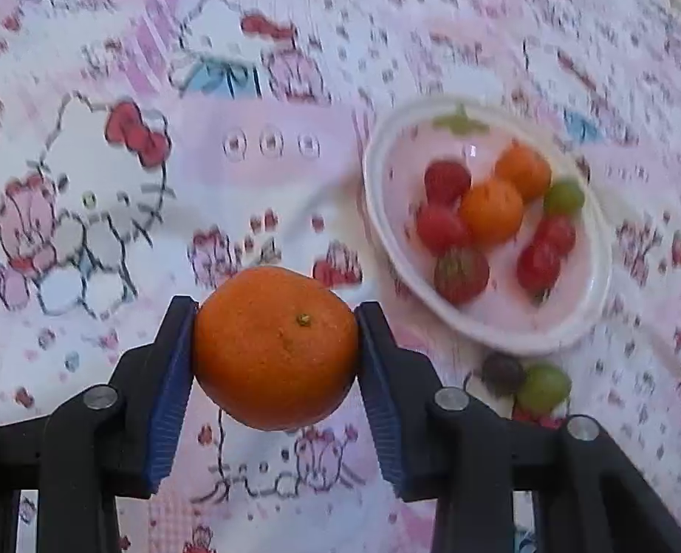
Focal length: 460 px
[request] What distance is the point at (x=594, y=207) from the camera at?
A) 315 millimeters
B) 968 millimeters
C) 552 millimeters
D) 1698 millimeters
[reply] A
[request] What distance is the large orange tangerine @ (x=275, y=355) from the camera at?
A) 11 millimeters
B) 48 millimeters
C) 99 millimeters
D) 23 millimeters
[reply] C
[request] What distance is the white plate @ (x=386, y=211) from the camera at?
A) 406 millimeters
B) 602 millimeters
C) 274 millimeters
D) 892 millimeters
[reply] C
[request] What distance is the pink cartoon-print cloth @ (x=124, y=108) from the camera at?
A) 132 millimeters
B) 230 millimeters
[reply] B
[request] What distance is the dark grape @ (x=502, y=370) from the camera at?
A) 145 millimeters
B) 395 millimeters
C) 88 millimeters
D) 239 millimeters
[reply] D
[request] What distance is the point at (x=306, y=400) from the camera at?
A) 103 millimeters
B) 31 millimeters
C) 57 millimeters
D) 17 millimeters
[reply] A
